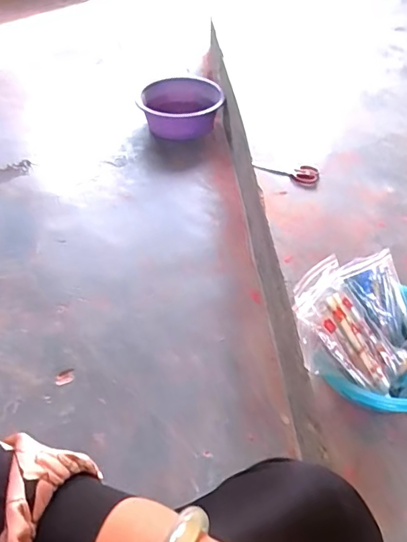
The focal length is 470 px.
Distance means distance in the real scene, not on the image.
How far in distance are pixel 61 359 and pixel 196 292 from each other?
1.052ft

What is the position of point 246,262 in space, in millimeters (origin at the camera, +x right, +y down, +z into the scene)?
(101, -20, 1128)

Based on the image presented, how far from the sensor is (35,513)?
242 mm

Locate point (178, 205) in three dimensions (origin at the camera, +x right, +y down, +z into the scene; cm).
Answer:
(-6.8, -18.1, 130.3)

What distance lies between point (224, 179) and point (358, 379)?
2.642 feet

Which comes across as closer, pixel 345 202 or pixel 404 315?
pixel 404 315

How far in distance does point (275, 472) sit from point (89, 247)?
876 millimetres

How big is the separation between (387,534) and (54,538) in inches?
19.11

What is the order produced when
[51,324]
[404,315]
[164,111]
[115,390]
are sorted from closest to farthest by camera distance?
[404,315]
[115,390]
[51,324]
[164,111]

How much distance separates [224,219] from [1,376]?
644 mm

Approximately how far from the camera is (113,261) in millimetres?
1134

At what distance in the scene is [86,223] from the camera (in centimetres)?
126.2

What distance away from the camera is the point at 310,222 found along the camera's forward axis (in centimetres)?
99.6

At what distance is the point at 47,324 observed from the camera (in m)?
1.046

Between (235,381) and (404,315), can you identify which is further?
(235,381)

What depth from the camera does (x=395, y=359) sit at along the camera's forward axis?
26.91 inches

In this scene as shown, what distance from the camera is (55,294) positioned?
3.543 ft

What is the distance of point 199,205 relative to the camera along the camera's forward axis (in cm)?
128.5

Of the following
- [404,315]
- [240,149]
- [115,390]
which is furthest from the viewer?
[240,149]

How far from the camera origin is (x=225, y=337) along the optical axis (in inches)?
39.74

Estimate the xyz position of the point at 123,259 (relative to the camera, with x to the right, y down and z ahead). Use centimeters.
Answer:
(-19.2, -2.7, 114.3)

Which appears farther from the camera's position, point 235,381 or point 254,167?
point 254,167

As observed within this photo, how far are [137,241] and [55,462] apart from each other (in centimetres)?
97.3
